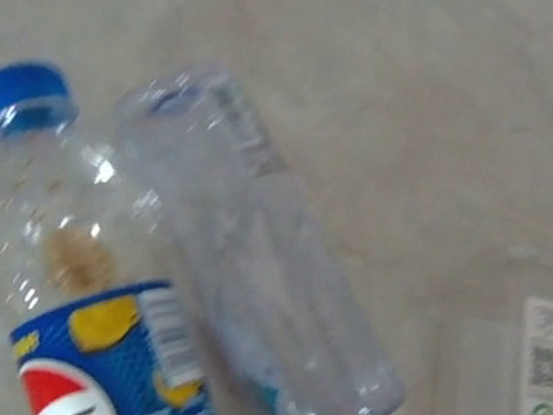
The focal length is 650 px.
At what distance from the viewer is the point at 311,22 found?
337 millimetres

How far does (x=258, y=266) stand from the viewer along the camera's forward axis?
0.797ft

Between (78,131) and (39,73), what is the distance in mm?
30

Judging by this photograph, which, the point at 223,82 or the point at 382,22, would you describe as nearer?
the point at 223,82

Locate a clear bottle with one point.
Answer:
(258, 266)

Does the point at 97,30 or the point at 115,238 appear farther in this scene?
the point at 97,30

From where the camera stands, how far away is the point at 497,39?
363 millimetres

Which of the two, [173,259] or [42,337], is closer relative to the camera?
[42,337]

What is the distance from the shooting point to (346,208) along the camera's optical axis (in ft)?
1.01

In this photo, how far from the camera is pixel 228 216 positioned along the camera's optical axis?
246 mm

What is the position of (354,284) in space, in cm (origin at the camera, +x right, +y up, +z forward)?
(3.6, -3.5, 29.7)

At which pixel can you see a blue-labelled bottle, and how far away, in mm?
[115,399], 205 mm

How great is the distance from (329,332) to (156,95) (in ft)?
0.37

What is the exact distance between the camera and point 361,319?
24.9 centimetres

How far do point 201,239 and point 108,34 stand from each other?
0.12m

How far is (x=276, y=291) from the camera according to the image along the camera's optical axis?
241 mm

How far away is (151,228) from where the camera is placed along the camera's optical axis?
27.0 centimetres

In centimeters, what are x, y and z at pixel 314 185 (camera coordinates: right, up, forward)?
(1.9, 1.1, 30.9)
